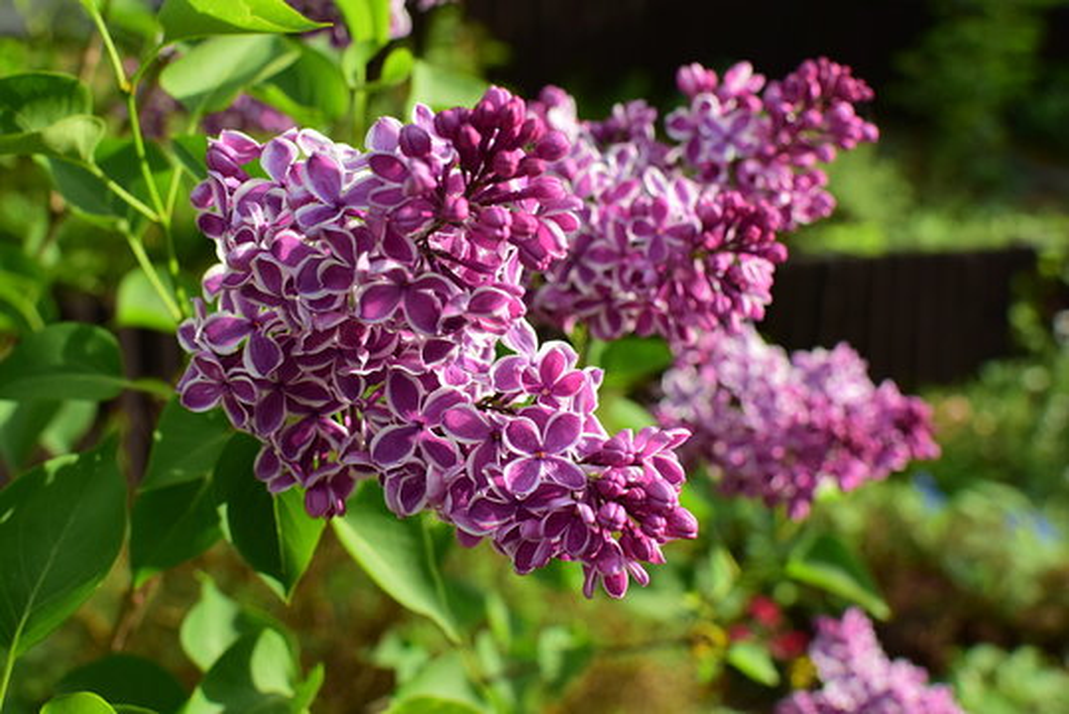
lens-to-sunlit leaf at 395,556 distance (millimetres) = 456
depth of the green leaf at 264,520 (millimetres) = 434
